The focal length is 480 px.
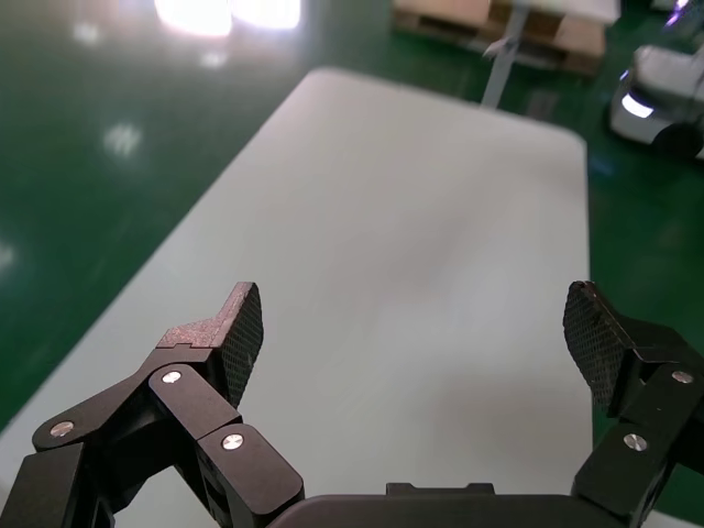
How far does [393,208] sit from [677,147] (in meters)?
1.637

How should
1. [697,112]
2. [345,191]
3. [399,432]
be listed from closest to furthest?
[399,432] → [345,191] → [697,112]

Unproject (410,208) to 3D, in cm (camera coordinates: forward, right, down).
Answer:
(71.7, 8.9, -8.3)

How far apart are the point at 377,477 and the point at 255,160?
47.3 centimetres

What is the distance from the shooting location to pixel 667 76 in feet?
5.518

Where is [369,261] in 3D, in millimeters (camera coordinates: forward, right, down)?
(643, 24, -3)

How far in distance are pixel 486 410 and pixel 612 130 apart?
170.8 cm

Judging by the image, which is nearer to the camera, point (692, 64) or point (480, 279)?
point (480, 279)

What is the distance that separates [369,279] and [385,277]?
24 millimetres

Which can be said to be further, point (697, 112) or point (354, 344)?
point (697, 112)

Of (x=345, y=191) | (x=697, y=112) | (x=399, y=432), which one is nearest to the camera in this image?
(x=399, y=432)

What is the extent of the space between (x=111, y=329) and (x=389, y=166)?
18.12 inches

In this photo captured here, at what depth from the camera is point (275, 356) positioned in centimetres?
53.6

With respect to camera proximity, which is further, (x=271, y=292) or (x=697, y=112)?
(x=697, y=112)

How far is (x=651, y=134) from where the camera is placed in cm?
177.7

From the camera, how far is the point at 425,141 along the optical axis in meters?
0.823

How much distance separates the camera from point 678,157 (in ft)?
5.892

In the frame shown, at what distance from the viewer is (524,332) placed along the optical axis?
0.615 metres

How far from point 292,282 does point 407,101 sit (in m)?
0.469

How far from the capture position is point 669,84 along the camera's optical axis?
65.16 inches

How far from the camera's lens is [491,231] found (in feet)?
2.347

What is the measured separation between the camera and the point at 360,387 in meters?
0.533

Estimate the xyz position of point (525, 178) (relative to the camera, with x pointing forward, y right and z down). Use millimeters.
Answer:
(808, 297, -146)
